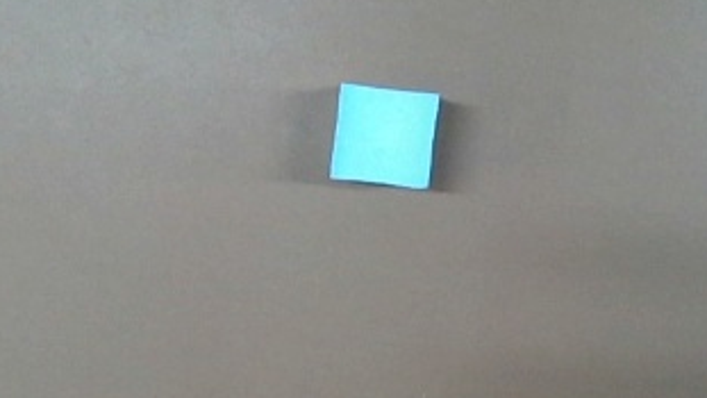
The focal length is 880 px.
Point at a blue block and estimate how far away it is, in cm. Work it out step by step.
Position in the image: (387, 126)
Endpoints: (337, 130), (434, 142)
Size in pixels = √((434 - 337)² + (142 - 130)²) = 98 px
Actual size ≈ 6.0 cm
Depth = focal length × actual size / size in pixels = 880 × 6.0 / 98 = 53.9 cm
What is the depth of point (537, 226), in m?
0.598
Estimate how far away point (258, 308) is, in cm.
61.9
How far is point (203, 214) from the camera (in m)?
0.611
